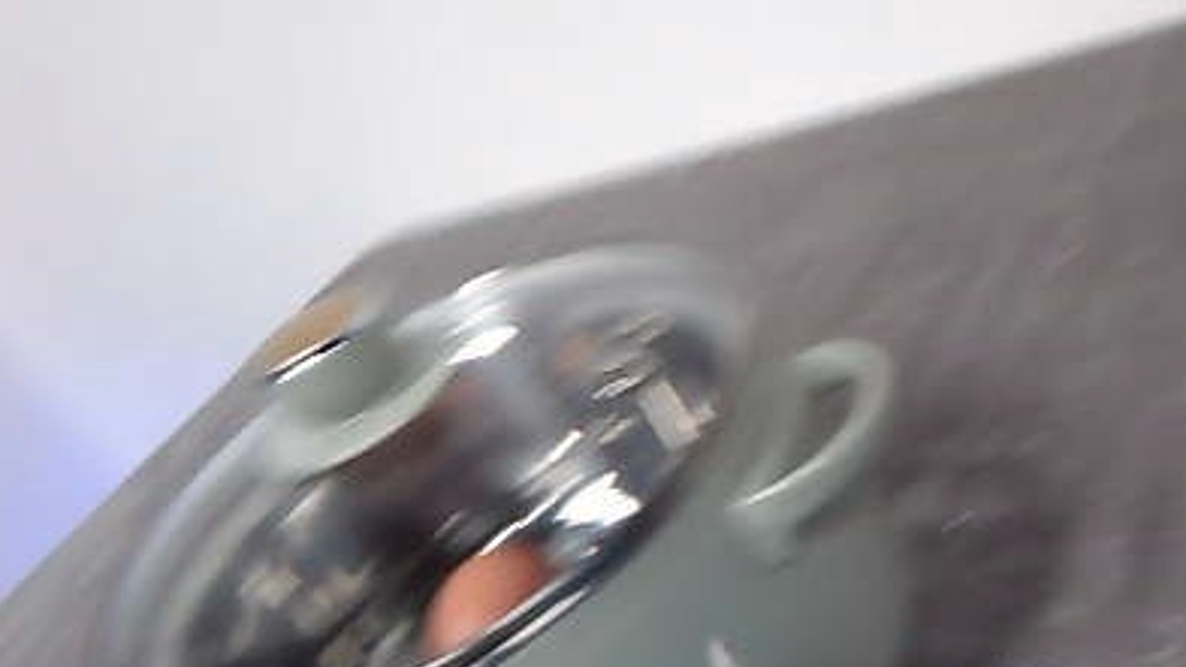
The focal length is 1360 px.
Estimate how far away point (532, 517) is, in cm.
51.5
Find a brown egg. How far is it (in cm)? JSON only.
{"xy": [496, 580], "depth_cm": 46.3}
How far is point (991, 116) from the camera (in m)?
0.78
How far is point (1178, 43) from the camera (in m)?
0.74
